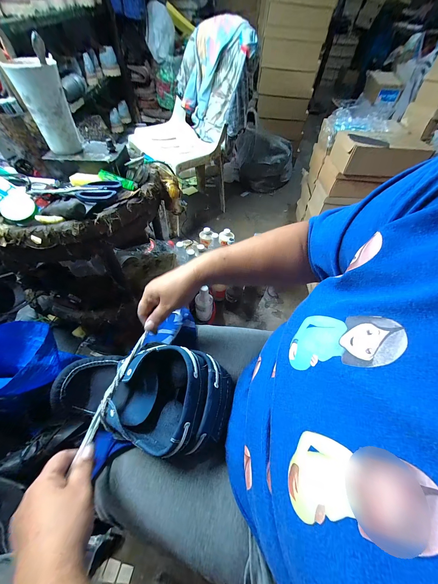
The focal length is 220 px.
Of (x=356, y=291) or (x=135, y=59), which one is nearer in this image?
(x=356, y=291)

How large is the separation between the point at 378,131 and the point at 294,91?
0.854 m

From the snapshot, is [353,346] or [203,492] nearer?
[353,346]

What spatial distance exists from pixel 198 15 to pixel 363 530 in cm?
270.9

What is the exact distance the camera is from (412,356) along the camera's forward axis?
0.488ft

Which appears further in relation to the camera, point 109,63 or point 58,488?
point 109,63

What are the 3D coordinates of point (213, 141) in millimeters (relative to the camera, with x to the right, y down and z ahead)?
(-24, -716, 1054)

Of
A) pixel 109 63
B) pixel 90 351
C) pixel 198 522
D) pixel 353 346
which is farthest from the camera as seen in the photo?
pixel 109 63

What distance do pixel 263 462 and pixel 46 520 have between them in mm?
199

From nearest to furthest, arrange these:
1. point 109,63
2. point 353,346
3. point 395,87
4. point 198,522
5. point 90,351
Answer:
point 353,346, point 198,522, point 90,351, point 109,63, point 395,87

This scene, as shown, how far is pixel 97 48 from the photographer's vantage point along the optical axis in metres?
1.055

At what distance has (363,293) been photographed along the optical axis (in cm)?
18.9

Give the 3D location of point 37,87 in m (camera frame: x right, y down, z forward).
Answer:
(-0.317, -0.356, 0.388)

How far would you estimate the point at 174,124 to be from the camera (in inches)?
43.14

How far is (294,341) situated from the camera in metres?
0.216

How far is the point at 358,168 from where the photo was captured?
872 millimetres

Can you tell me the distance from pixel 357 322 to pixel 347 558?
0.144 meters

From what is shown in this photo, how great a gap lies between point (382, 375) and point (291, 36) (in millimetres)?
1785

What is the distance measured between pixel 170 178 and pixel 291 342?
49.1 centimetres

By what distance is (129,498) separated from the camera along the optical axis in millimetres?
279

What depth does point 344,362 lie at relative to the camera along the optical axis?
0.173m

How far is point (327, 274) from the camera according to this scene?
30.4 centimetres

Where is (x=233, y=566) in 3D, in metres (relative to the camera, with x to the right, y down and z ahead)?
(0.017, 0.319, 0.258)
